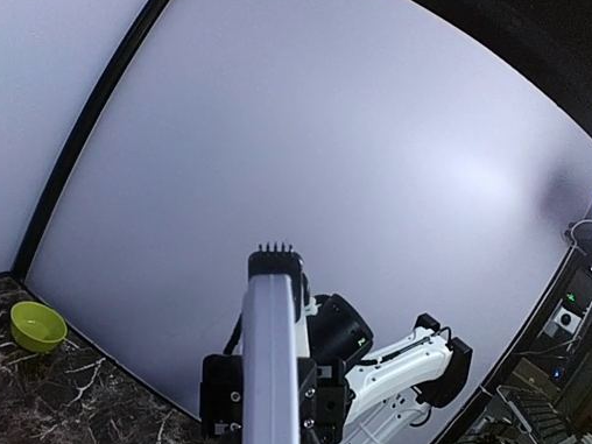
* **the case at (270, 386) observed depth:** 80 mm.
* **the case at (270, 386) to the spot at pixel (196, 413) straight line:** 834 mm.
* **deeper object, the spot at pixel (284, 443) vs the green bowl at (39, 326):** The green bowl at (39, 326).
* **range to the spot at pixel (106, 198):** 779 mm.
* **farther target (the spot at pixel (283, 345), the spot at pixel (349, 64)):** The spot at pixel (349, 64).
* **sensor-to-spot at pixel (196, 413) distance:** 790 mm.
